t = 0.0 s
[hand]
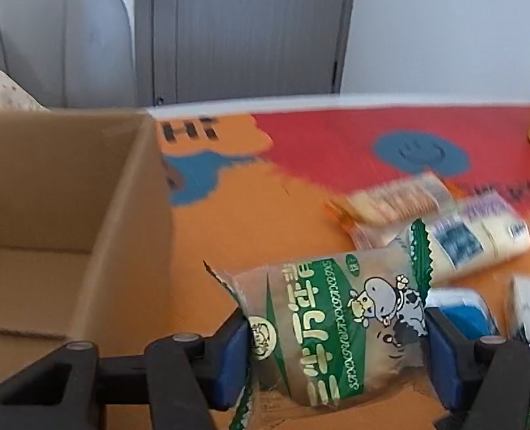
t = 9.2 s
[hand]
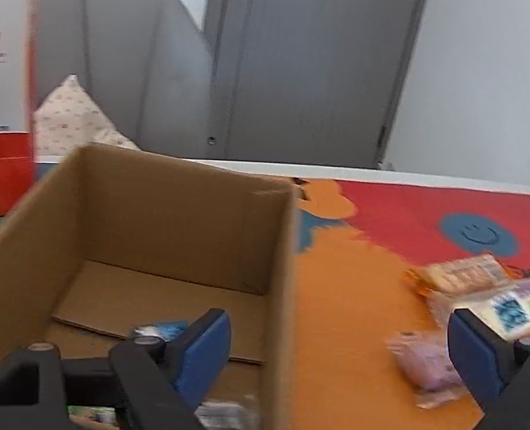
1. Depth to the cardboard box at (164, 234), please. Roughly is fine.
approx. 335 millimeters
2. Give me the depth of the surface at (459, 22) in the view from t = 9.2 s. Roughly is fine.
approx. 1527 millimeters
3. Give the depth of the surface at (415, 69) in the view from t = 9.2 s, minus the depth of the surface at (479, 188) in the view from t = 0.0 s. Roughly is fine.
1470 millimeters
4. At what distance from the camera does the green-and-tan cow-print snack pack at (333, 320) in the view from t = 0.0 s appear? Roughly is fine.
approx. 129 millimeters
